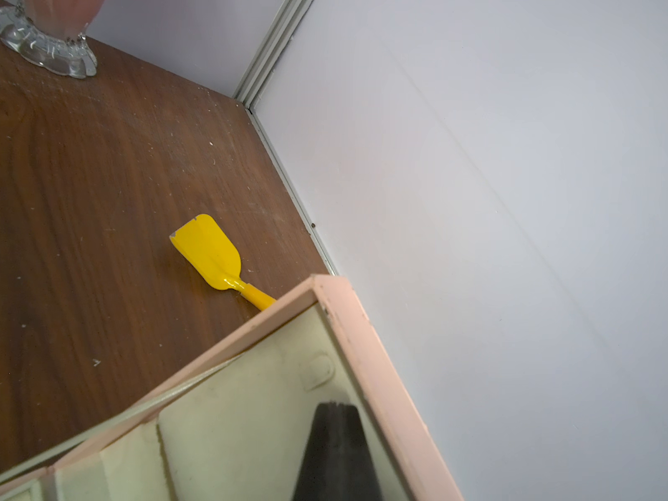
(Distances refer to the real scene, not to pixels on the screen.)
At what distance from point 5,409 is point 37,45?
402 millimetres

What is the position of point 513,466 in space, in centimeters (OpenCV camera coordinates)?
(24.5, 27.8, 39.5)

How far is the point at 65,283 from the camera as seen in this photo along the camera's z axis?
244 millimetres

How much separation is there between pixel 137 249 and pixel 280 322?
28.0 cm

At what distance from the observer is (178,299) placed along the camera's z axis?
31.5 centimetres

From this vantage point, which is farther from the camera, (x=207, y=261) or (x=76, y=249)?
(x=207, y=261)

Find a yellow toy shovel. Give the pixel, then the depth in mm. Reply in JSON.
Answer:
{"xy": [213, 256], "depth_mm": 355}

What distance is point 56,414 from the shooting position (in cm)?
19.8

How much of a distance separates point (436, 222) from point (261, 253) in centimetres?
28.6

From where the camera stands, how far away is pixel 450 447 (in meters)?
0.439

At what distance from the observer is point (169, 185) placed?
1.304 feet

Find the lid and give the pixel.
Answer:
[374, 347]

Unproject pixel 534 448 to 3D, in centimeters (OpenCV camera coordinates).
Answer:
(26.4, 24.4, 38.1)

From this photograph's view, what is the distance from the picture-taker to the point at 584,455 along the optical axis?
0.354 meters

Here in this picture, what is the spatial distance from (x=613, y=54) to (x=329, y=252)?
45.9cm

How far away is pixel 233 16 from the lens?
0.539 metres

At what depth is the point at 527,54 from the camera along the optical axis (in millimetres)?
389

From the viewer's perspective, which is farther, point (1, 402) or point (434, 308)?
point (434, 308)
